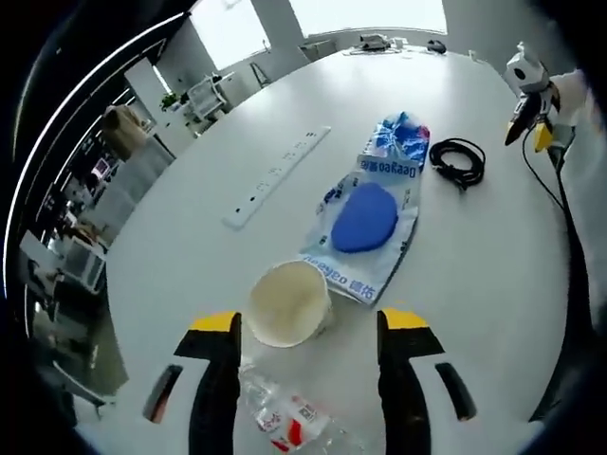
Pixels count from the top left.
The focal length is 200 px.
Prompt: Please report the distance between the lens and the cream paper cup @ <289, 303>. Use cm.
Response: Estimated at 17.5 cm.

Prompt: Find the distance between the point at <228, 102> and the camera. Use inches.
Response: 98.5 in.

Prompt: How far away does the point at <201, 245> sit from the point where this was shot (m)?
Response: 0.326 m, roughly.

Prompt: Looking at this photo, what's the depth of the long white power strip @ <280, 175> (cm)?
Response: 36.2 cm from the camera.

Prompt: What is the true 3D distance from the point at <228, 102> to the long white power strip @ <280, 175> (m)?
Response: Around 3.045 m, point to point.

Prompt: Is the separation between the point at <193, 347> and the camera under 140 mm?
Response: Yes.

